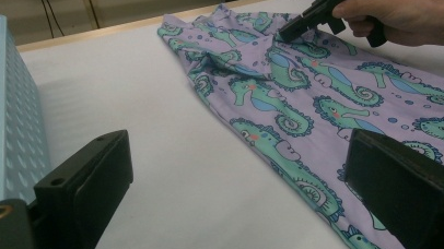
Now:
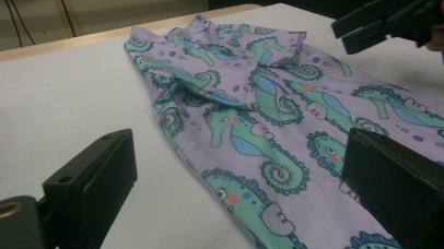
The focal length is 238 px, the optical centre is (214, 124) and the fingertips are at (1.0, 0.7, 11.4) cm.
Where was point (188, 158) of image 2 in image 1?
[218, 111]
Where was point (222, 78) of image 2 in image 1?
[243, 56]
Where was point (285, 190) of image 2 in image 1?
[294, 134]
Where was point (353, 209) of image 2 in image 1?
[347, 147]
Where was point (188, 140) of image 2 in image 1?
[218, 99]
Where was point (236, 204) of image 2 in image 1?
[256, 140]
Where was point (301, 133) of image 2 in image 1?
[308, 96]
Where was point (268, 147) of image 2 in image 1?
[281, 106]
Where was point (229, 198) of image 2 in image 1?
[250, 136]
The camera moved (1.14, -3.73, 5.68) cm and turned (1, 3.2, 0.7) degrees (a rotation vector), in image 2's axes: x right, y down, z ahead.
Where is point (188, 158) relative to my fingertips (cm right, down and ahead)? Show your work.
In image 1: (218, 111)
Lens distortion: small
Corrected for the turn = (218, 111) rotated by (-1, -3.2, -0.7) degrees = (205, 115)
Shift in y = 115 - 158 = -43 px
Pixels from centre = 115 - 124 = -9 px
Depth = (focal length * move down - pixels from centre * move ahead) / shift = (238 * (-3.73) - (-9) * 5.68) / (-43) = (-887.74 - (-51.12)) / (-43) = -836.62 / (-43) = 19.5 cm
Right of the camera = (x - centre x) * depth / focal length = (188 - 214) * 19.5 / 238 = -2.1 cm
Down from the camera = (y - centre y) * depth / focal length = (158 - 124) * 19.5 / 238 = 2.8 cm
Offset = (right, down, depth) - fingertips = (-2.1, 2.8, 19.5) - (1.0, 0.7, 11.4) = (-3.1, 2.1, 8.1) cm
Between the fingers? no
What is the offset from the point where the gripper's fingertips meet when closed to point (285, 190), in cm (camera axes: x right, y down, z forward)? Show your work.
In image 1: (294, 134)
Lens distortion: small
Corrected for the turn = (294, 134) rotated by (-1, -3.2, -0.7) degrees = (280, 137)
Shift in y = 137 - 190 = -53 px
Pixels from centre = 137 - 124 = 13 px
Depth = (focal length * move down - pixels from centre * move ahead) / shift = (238 * (-3.73) - 13 * 5.68) / (-53) = (-887.74 - 73.84) / (-53) = -961.58 / (-53) = 18.1 cm
Right of the camera = (x - centre x) * depth / focal length = (285 - 214) * 18.1 / 238 = 5.4 cm
Down from the camera = (y - centre y) * depth / focal length = (190 - 124) * 18.1 / 238 = 5.0 cm
Offset = (right, down, depth) - fingertips = (5.4, 5.0, 18.1) - (1.0, 0.7, 11.4) = (4.4, 4.3, 6.7) cm
Between the fingers? no
